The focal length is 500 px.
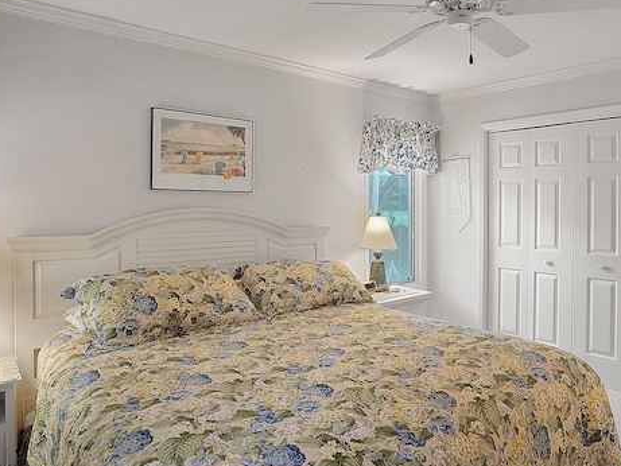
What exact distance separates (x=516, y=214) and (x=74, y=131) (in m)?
3.30

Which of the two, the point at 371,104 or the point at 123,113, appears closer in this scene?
the point at 123,113

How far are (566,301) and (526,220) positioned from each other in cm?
72

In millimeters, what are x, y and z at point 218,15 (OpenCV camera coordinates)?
(-490, -1178, 2769)

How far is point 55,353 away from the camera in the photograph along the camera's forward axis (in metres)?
2.37

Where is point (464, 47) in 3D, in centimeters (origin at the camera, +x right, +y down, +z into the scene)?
(99, -119, 316)

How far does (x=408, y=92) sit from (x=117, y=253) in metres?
2.83

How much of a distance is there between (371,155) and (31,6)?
2441 mm

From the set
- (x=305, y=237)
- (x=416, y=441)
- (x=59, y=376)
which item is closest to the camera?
(x=416, y=441)

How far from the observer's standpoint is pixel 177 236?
315 cm

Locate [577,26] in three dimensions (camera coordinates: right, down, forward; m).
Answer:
(1.53, -1.19, 2.76)

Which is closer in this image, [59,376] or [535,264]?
[59,376]

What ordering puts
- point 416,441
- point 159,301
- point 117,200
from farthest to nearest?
point 117,200
point 159,301
point 416,441

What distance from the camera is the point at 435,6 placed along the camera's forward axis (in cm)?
200

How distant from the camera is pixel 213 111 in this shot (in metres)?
3.34

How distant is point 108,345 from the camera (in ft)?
7.55

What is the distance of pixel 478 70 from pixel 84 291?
10.0 feet

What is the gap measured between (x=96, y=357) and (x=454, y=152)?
3435 millimetres

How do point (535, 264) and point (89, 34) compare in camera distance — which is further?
point (535, 264)

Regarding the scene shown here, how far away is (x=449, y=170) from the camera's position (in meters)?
4.52

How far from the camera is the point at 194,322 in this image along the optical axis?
2.54 m

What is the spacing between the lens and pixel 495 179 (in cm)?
423

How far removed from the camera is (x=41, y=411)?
6.90 feet
